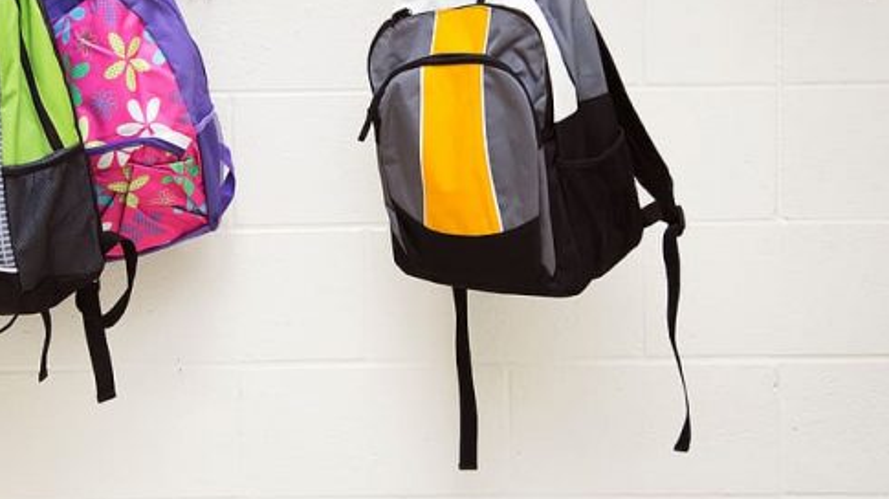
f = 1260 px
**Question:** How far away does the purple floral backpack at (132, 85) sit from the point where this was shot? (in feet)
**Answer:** 5.7 feet.

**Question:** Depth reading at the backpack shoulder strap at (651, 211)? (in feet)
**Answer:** 5.8 feet.

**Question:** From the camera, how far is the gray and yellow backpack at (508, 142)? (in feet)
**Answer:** 5.5 feet.

